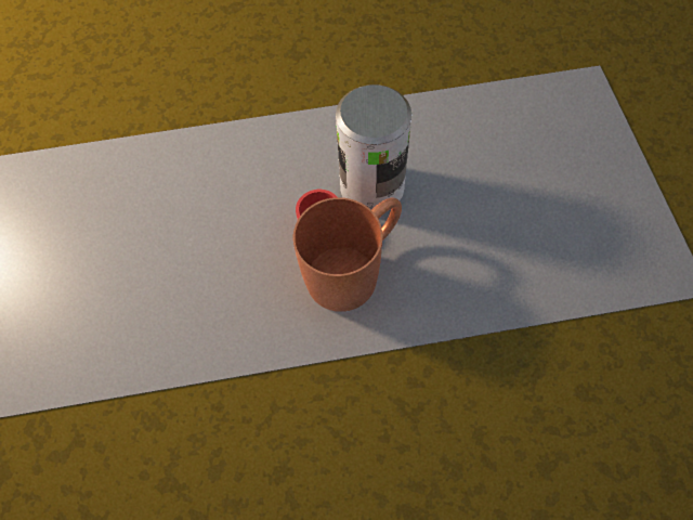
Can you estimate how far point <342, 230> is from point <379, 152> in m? 0.088 metres
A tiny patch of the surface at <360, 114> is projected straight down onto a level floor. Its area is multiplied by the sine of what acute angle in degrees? 90 deg
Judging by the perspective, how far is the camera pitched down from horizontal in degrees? 63 deg
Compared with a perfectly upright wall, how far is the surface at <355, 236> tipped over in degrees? 3 deg
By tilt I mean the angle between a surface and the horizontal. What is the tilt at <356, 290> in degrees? 88 deg
